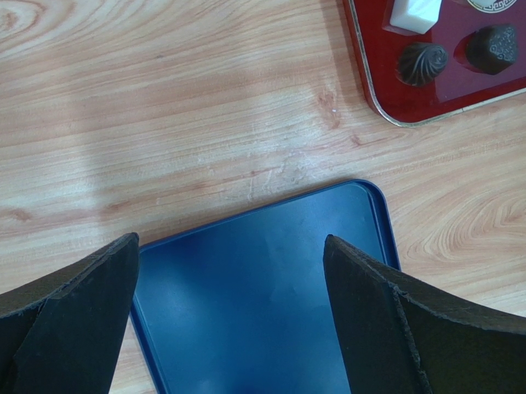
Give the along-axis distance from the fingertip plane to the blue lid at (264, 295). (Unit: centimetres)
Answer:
2.9
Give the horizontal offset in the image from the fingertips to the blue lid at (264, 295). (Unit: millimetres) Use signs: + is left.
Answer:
-23
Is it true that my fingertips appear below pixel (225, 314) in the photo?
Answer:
no
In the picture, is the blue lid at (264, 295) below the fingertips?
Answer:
yes
